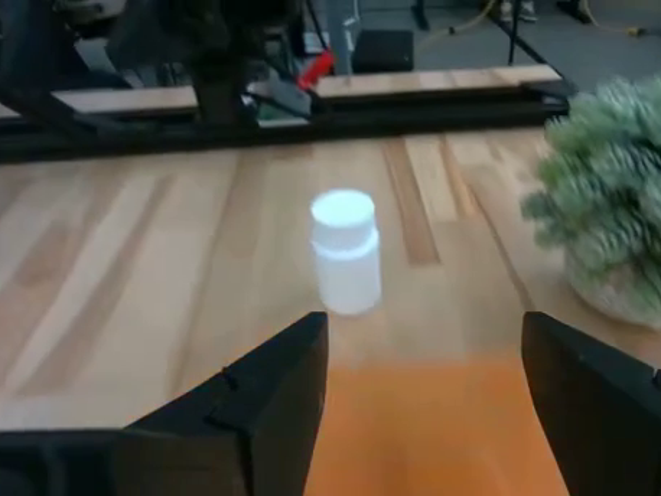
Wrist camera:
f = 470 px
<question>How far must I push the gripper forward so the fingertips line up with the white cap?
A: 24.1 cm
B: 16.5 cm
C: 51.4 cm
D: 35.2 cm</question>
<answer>B: 16.5 cm</answer>
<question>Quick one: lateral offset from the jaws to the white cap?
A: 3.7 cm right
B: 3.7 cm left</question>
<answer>B: 3.7 cm left</answer>
